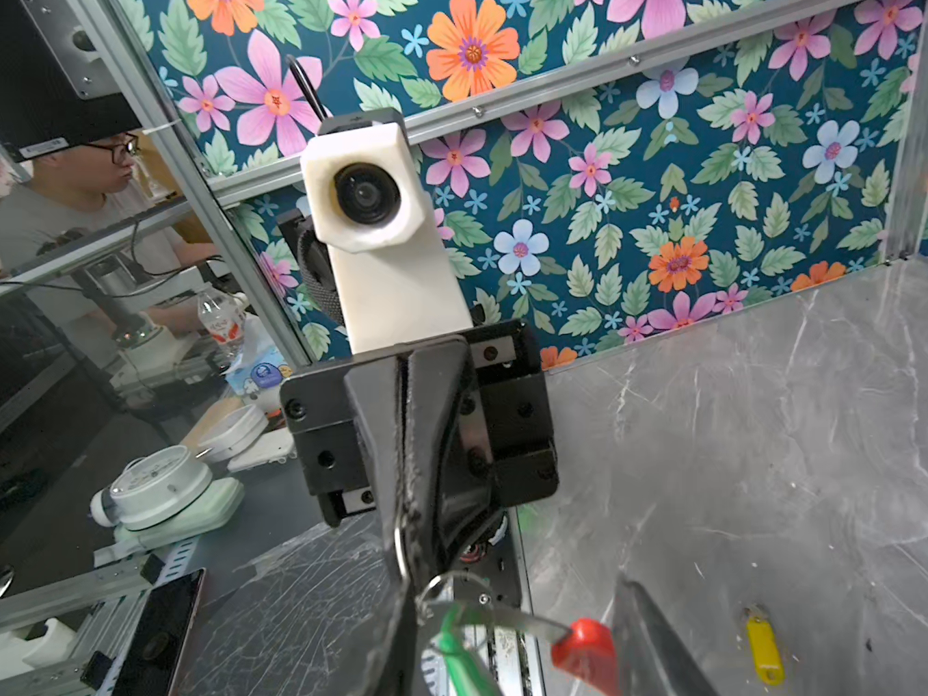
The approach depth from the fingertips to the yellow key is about 174 mm.
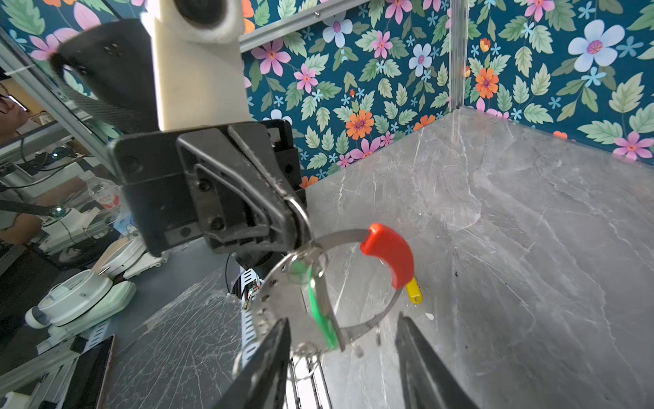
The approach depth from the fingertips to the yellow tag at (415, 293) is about 221 mm.
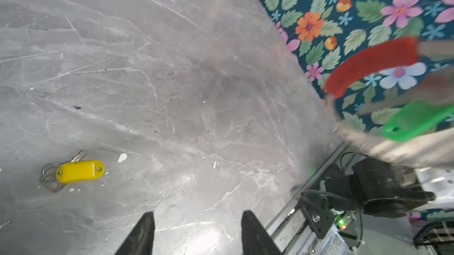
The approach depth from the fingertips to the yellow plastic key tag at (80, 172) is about 107 mm.
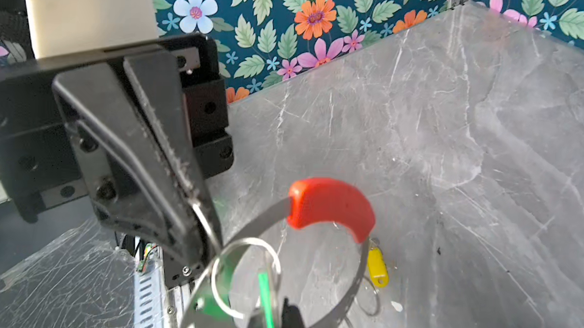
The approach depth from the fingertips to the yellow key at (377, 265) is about 238 mm.
